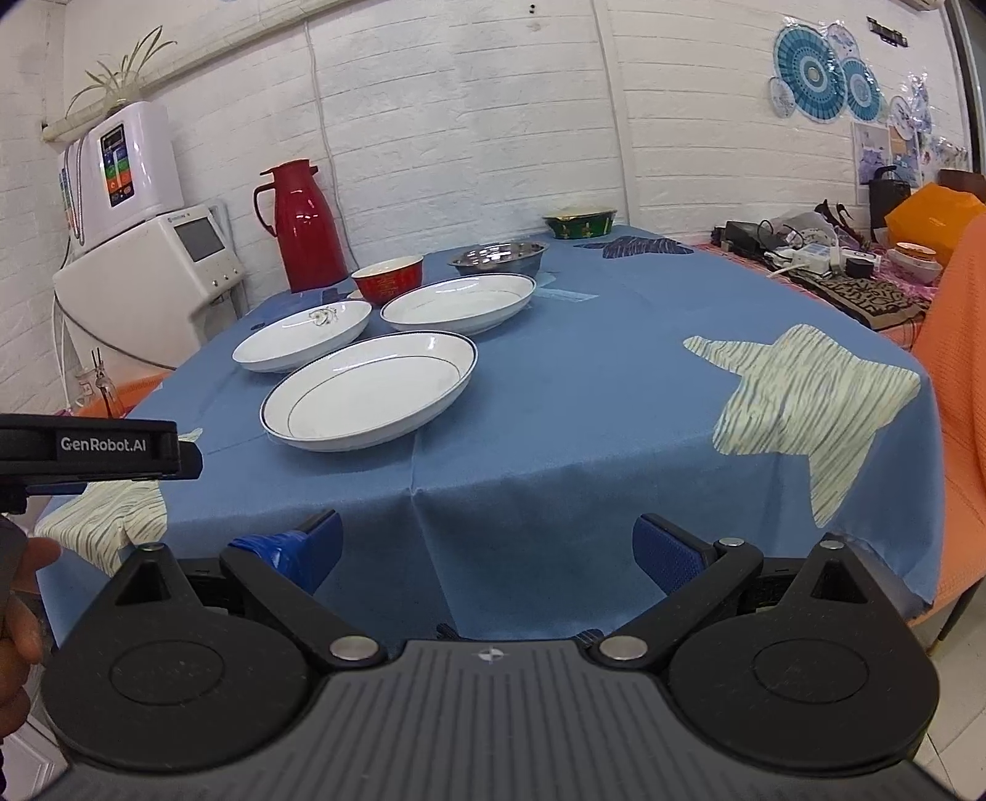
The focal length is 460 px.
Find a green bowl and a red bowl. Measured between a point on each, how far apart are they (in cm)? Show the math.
Green bowl: pixel (593, 223), depth ≈ 88.2 cm
Red bowl: pixel (381, 282), depth ≈ 60.5 cm
Offset in the image plane ≈ 41.2 cm
Depth offset = 88.2 − 60.5 = 27.7 cm
Total distance = √(offset in the image plane² + depth offset²) = √(41.2² + 27.7²) = 49.6 cm
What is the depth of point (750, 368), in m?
0.32
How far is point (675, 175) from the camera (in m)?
0.98
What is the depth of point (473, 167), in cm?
95.3
